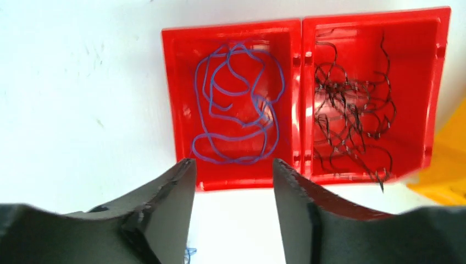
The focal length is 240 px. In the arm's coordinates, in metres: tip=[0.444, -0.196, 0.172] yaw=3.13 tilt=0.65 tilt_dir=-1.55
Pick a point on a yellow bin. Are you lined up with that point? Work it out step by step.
Yellow bin: pixel (440, 185)
Where the gripper would land, going straight down: (237, 118)
Gap right in the image ≈ 0.229 m
Gap up in the image ≈ -0.066 m
Image right, in the arm's axes = (cos(yaw), sin(yaw)) = (cos(3.13), sin(3.13)) = (-1.000, 0.012)
Image up, in the arm's axes = (-sin(yaw), cos(yaw)) = (-0.012, -1.000)
Move = gap right × image right + gap up × image up = 0.229 × (-1.000, 0.012) + (-0.066) × (-0.012, -1.000) = (-0.228, 0.069) m
Goal = tip + move = (0.444, -0.196) + (-0.228, 0.069) = (0.216, -0.127) m
Distance to move = √((-0.228)² + 0.069²) = 0.238 m
Lined up (within 0.02 m)? 0.238 ≥ 0.02, so no
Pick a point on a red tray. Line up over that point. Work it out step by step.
Red tray: pixel (413, 29)
Where the gripper would land, going straight down: (237, 118)
Gap right in the image ≈ 0.156 m
Gap up in the image ≈ 0.092 m
Image right, in the arm's axes = (cos(yaw), sin(yaw)) = (cos(3.13), sin(3.13)) = (-1.000, 0.012)
Image up, in the arm's axes = (-sin(yaw), cos(yaw)) = (-0.012, -1.000)
Move = gap right × image right + gap up × image up = 0.156 × (-1.000, 0.012) + 0.092 × (-0.012, -1.000) = (-0.157, -0.090) m
Goal = tip + move = (0.444, -0.196) + (-0.157, -0.090) = (0.287, -0.286) m
Distance to move = √((-0.157)² + (-0.090)²) = 0.181 m
Lined up already (within 0.02 m)? 0.181 ≥ 0.02, so no
